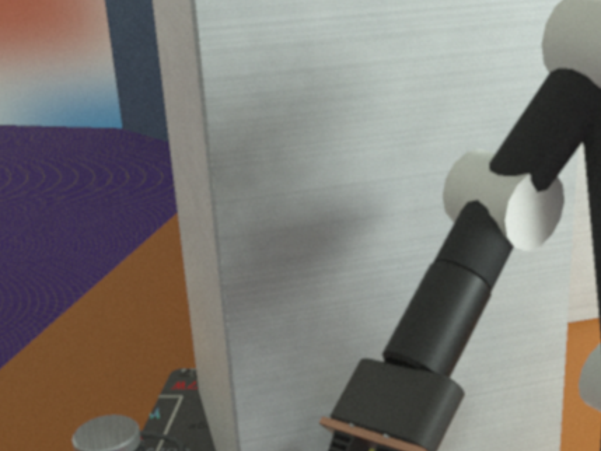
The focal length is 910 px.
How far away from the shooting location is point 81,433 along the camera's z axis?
2.760ft

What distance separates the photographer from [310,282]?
0.752 meters

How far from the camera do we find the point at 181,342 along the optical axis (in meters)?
1.248

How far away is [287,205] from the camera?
0.724m

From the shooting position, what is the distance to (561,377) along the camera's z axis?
852mm

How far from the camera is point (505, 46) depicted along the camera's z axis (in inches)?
28.43

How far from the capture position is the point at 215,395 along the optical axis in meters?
0.921

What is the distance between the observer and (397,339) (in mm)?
602
